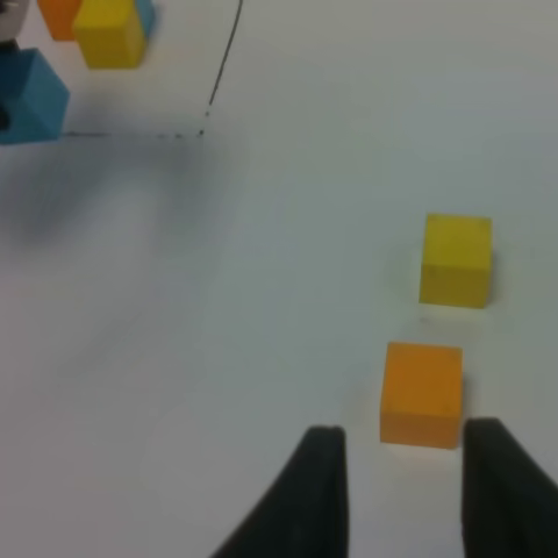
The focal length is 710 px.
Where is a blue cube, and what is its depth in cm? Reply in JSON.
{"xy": [26, 95], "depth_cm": 38.3}
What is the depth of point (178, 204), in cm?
49.7
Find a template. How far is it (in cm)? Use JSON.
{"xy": [107, 30], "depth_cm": 56.7}
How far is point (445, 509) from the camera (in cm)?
36.2
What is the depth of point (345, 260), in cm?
46.4
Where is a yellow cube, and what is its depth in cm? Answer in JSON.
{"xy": [455, 258], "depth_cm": 41.4}
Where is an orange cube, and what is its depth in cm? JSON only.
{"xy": [420, 393], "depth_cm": 36.3}
